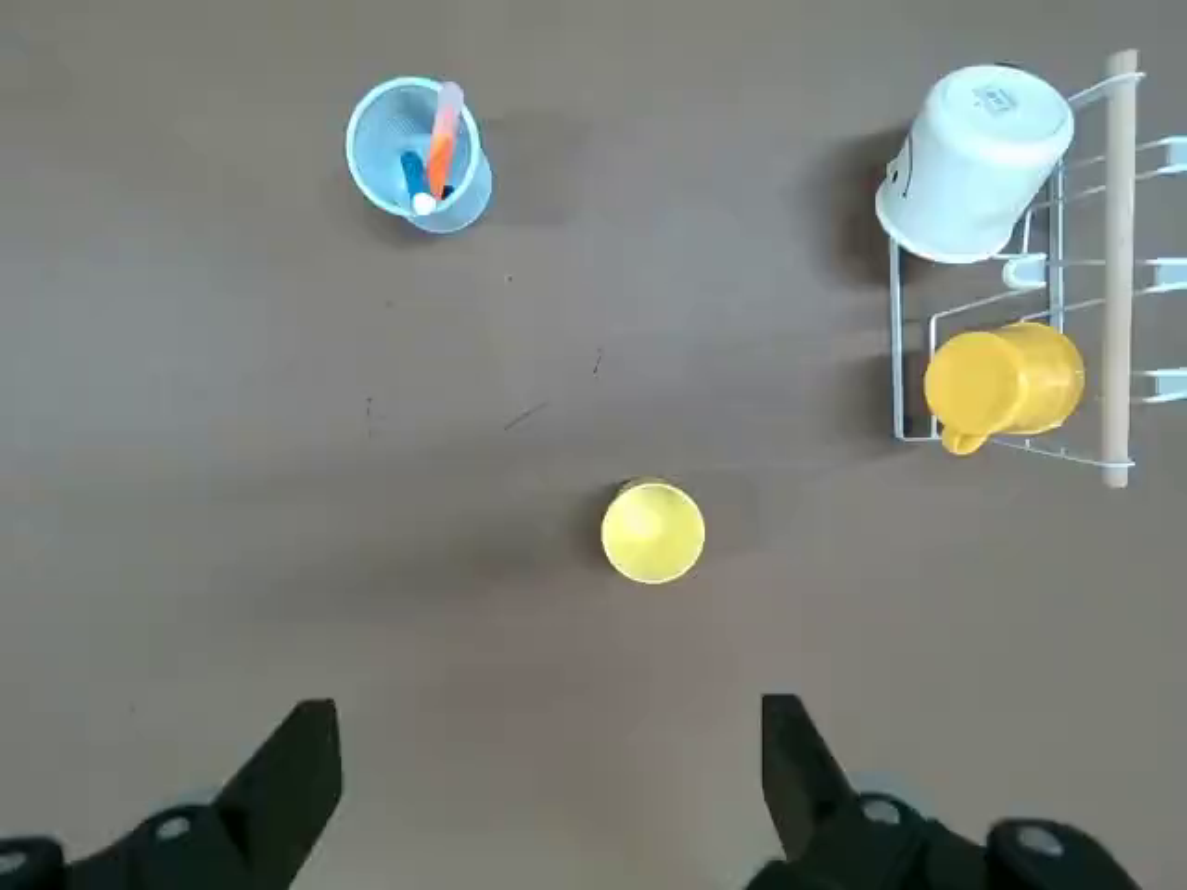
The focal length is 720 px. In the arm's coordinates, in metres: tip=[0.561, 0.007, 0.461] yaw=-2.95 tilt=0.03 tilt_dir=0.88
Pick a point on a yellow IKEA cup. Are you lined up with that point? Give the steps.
Yellow IKEA cup: at (653, 527)
Where the gripper would land: (599, 441)
Gap right in the image ≈ 0.042 m
Gap up in the image ≈ -0.057 m
Image right, in the arm's axes = (cos(yaw), sin(yaw)) = (cos(-2.95), sin(-2.95)) = (-0.982, -0.190)
Image up, in the arm's axes = (-sin(yaw), cos(yaw)) = (0.190, -0.982)
Move = gap right · image right + gap up · image up = 0.042 · (-0.982, -0.190) + (-0.057) · (0.190, -0.982) = (-0.052, 0.048) m
New position = tip + move = (0.561, 0.007) + (-0.052, 0.048) = (0.509, 0.055) m
Distance to move = √((-0.052)² + 0.048²) = 0.071 m
Lined up (within 0.02 m)? 0.071 ≥ 0.02, so no
